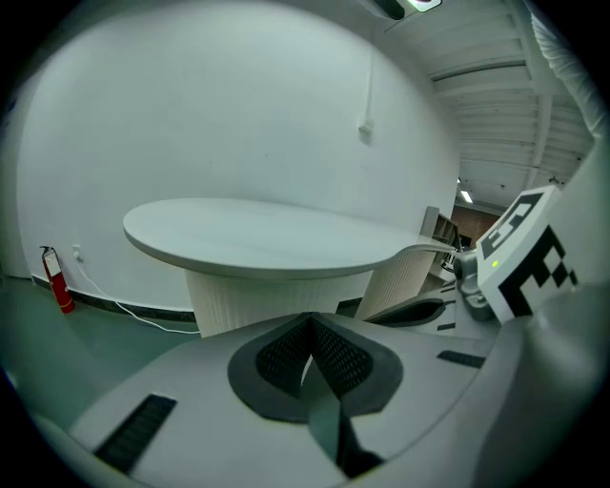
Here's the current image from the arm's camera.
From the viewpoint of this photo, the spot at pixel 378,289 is 69.6 cm away.
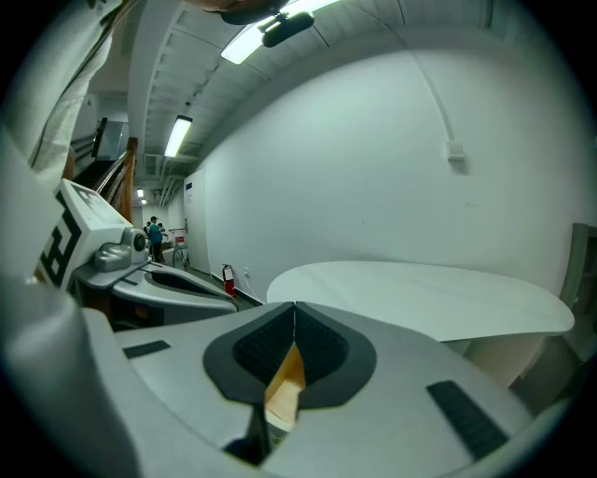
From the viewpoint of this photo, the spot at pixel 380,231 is 70.9 cm away.
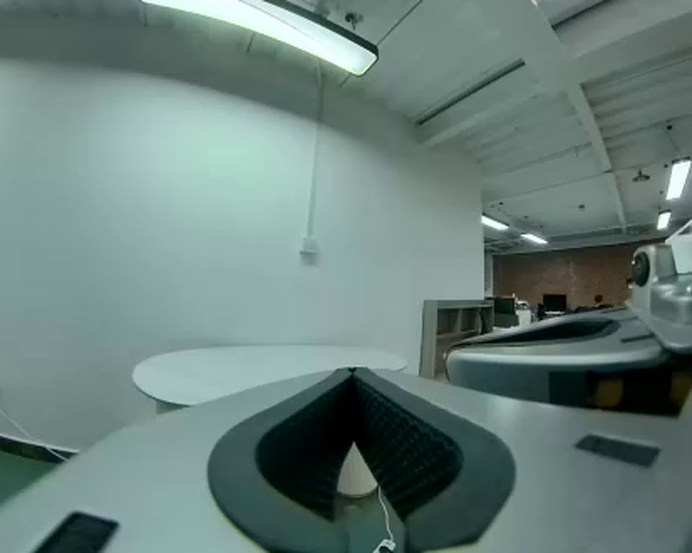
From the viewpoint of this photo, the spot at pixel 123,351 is 97.2 cm away.
